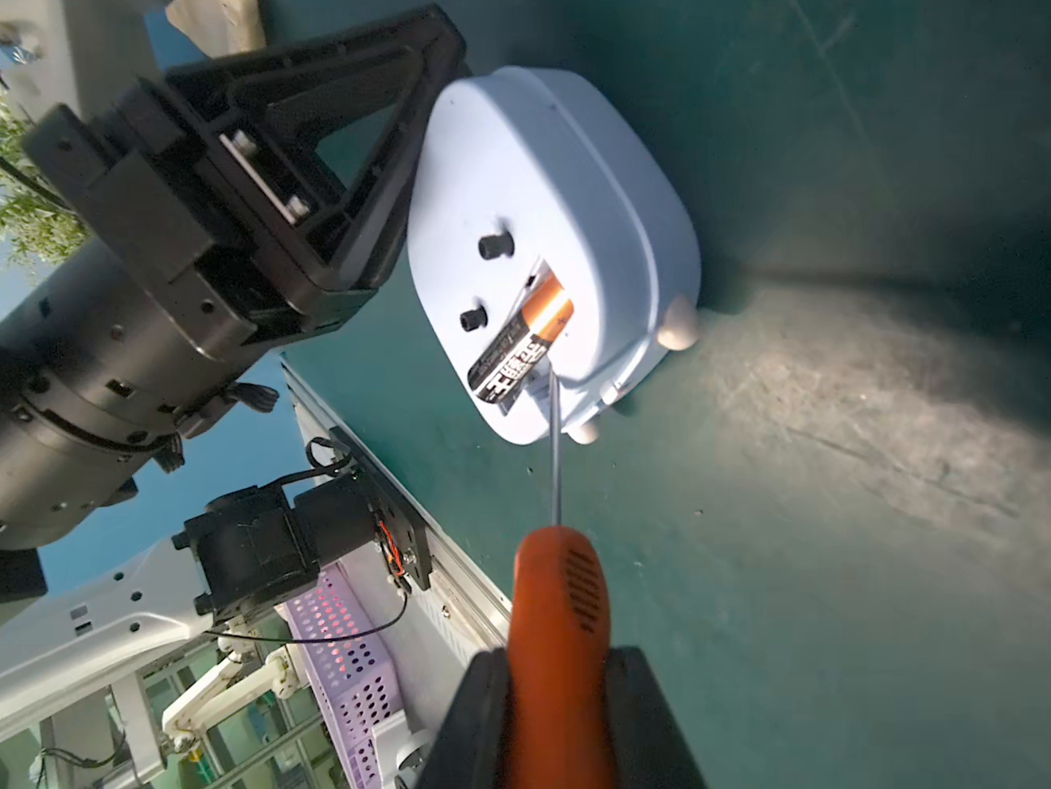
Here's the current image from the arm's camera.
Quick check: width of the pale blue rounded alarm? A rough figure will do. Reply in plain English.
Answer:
The pale blue rounded alarm measures 88 millimeters across.
